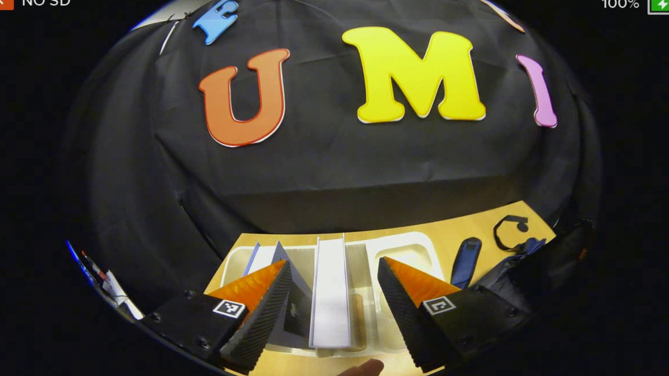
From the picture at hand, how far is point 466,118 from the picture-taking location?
13.09 inches

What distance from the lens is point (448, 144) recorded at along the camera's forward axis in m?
0.374

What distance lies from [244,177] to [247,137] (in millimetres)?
128

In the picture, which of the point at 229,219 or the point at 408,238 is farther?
the point at 229,219

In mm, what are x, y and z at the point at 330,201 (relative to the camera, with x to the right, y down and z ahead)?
(-11, 42, 481)

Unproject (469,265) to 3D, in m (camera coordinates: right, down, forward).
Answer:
(0.314, 0.211, 0.302)

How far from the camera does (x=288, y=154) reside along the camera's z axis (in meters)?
0.438

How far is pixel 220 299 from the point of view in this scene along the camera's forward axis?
64 millimetres

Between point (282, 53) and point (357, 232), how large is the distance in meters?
0.609

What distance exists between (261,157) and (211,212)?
0.368 meters

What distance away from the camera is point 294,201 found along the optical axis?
489 millimetres

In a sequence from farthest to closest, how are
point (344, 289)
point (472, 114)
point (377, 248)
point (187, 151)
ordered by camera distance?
1. point (187, 151)
2. point (472, 114)
3. point (377, 248)
4. point (344, 289)

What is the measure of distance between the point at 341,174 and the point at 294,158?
0.126 m

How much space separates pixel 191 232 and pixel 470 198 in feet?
3.329

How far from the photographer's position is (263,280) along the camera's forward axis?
0.104 m

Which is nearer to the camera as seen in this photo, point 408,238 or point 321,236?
point 408,238

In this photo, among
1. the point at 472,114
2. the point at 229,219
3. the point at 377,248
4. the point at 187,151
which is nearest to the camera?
the point at 377,248

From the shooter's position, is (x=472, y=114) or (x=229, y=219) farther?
(x=229, y=219)

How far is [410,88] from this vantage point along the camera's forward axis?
12.84 inches

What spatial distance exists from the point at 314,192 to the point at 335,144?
15.0cm

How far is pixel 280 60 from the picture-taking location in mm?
332

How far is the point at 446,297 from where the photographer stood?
65mm

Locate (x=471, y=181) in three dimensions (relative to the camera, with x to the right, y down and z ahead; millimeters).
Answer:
(386, -17, 409)
